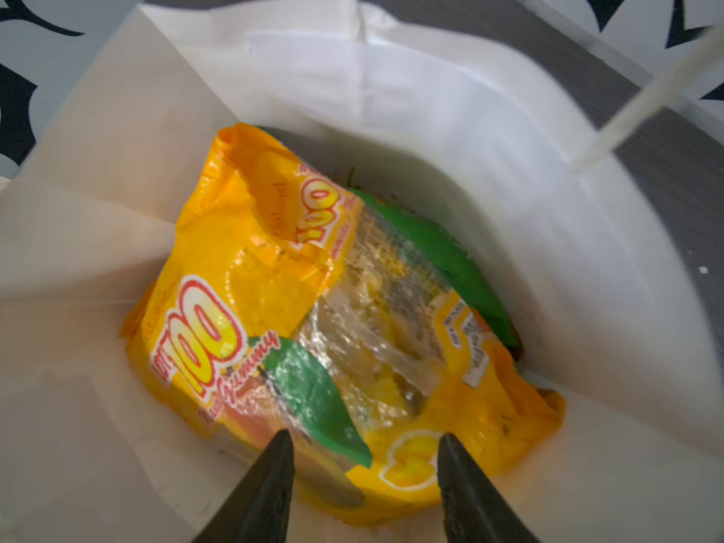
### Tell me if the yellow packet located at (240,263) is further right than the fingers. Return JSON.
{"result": false}

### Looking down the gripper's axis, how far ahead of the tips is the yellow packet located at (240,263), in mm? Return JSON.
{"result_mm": 29}

